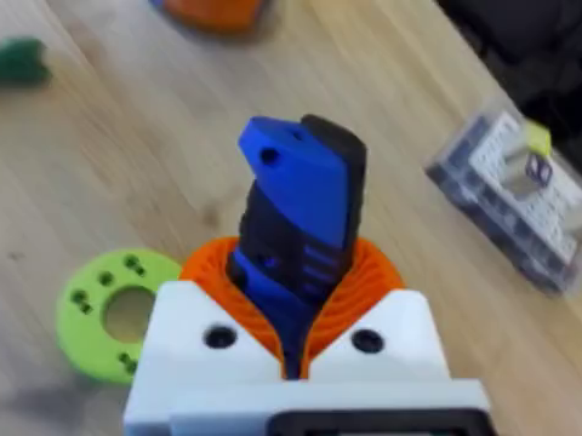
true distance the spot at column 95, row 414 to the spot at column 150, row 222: 0.141 metres.
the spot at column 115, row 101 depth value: 0.364 metres.
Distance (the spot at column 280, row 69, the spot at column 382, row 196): 0.164 metres.
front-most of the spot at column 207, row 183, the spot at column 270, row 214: The spot at column 270, row 214.
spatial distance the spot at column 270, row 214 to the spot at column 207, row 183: 0.225 metres.
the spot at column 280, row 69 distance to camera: 0.441 metres.
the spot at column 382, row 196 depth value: 0.449 metres.
